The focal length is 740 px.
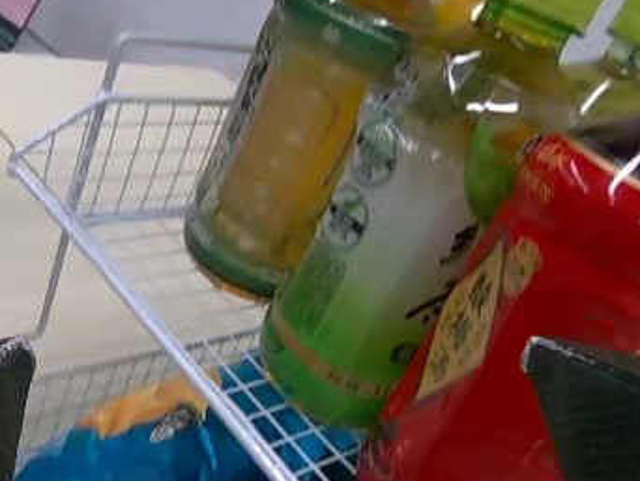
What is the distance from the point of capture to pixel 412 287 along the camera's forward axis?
0.240m

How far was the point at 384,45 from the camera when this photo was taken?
258 millimetres

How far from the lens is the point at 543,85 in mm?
222

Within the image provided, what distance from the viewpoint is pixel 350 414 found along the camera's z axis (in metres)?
0.263

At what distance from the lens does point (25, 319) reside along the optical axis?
0.443 metres

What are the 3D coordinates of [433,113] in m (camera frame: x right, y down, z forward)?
(0.033, -0.037, 0.224)

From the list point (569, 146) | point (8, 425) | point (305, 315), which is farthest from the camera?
point (305, 315)

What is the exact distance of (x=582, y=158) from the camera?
0.179 metres

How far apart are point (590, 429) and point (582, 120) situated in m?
0.155

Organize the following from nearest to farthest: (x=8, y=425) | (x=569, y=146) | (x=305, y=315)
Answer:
(x=8, y=425) → (x=569, y=146) → (x=305, y=315)

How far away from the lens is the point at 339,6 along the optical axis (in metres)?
0.261

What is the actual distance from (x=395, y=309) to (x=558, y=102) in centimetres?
7.9

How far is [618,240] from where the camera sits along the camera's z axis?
0.173 metres

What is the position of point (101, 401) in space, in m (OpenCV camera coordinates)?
(-0.126, 0.093, 0.407)

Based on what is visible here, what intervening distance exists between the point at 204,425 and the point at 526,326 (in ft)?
0.522

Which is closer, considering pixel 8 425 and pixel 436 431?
pixel 8 425

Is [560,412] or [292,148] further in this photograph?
[292,148]

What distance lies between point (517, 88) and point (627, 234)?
0.065 metres

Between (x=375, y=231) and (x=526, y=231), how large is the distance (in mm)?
61

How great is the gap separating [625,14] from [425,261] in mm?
107

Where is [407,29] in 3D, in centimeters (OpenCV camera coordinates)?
(2.9, -7.1, 25.9)

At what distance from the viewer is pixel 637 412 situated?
8.2 cm

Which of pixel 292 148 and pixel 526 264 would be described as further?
pixel 292 148
